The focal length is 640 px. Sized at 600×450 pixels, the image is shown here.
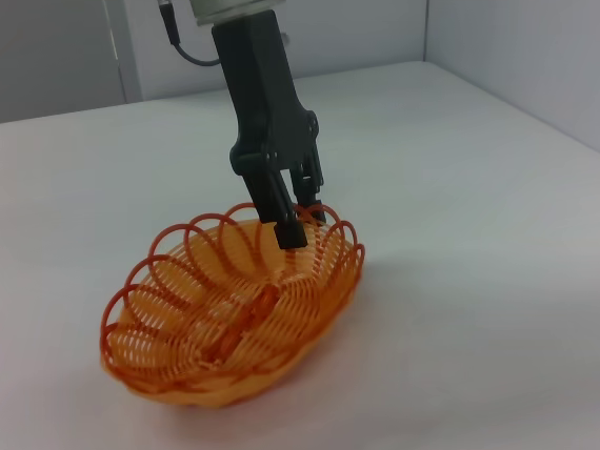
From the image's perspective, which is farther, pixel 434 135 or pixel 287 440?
pixel 434 135

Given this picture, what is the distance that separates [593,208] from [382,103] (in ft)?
0.993

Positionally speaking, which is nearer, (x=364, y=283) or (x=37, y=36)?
(x=364, y=283)

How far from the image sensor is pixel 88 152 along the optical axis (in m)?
0.681

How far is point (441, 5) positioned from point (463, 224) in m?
0.426

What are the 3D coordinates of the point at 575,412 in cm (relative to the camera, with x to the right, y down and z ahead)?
(14.4, 9.9, 34.0)

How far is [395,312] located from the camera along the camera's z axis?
420 millimetres

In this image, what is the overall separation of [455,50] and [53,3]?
622 millimetres

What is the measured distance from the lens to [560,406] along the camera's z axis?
0.345 meters

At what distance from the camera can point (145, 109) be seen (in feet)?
2.576

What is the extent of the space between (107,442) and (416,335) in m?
0.190

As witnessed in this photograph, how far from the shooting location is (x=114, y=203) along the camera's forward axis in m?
0.577

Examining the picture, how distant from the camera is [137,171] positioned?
2.072ft

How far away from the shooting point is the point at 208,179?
1.996 feet

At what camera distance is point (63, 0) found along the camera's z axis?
1001 millimetres

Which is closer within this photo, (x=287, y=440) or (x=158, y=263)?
(x=287, y=440)

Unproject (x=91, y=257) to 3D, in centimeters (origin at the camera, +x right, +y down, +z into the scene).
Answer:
(-16.4, 2.5, 50.1)
